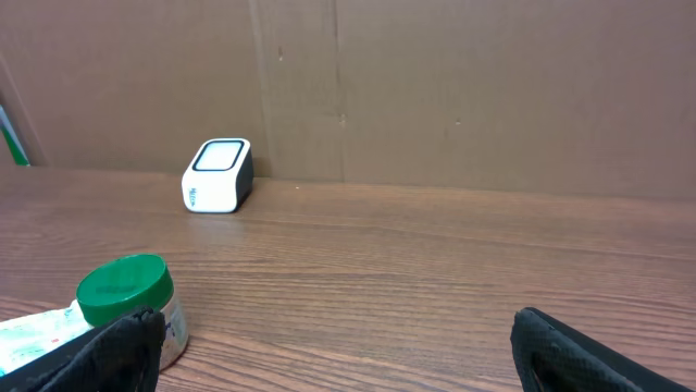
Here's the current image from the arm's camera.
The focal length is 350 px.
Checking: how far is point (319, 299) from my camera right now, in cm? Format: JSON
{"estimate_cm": 37.5}
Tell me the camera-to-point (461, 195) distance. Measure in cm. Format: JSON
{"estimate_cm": 58.9}
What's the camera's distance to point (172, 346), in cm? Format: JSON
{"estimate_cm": 30.4}
